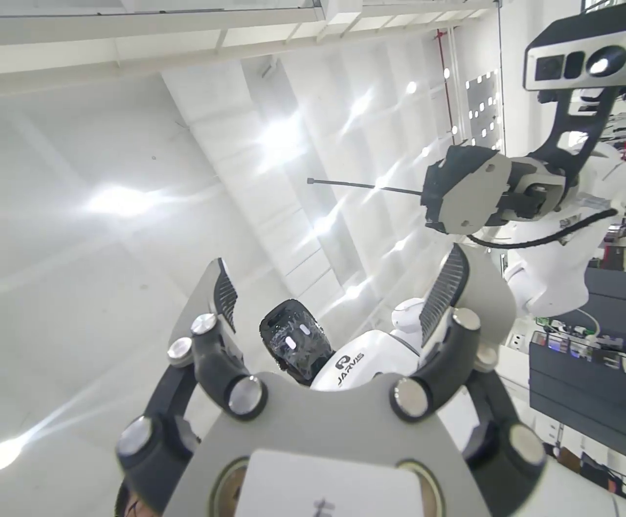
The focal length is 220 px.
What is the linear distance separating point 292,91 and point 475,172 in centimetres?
650.0

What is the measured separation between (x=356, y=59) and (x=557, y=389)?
860.8cm

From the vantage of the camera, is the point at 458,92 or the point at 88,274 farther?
the point at 458,92

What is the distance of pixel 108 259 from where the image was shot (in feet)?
12.85

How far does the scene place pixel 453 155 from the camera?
0.14 meters

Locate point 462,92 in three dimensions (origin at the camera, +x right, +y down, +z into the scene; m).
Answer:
(4.792, -5.466, 7.998)

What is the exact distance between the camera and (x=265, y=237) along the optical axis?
5.61 metres

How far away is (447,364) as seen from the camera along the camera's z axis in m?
0.06

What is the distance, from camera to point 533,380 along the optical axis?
13.317 feet

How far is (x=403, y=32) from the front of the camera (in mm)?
6611

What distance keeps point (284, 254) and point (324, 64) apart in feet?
16.74

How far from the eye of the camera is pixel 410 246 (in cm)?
757.2

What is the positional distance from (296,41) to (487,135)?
23.387ft

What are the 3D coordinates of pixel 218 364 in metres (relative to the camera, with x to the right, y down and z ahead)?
(-0.034, 0.037, 0.065)

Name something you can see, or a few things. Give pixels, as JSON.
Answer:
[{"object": "zip tie", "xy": [363, 185]}]

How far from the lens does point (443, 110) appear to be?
26.107ft

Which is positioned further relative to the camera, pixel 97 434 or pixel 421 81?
pixel 421 81
